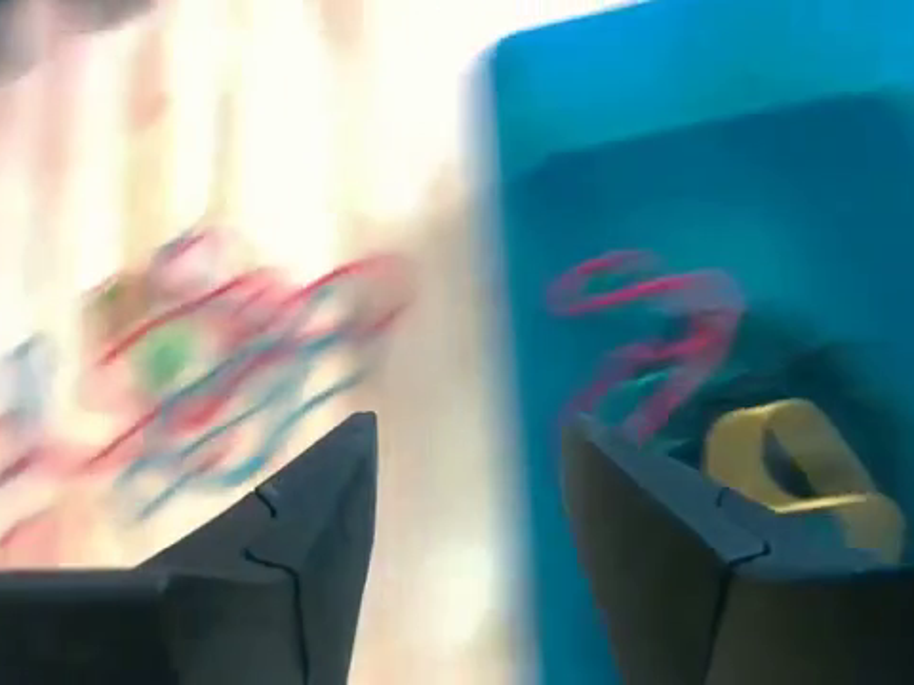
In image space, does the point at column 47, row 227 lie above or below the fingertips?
Above
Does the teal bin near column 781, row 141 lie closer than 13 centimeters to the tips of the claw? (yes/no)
No
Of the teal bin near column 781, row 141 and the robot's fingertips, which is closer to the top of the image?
The teal bin near column 781, row 141
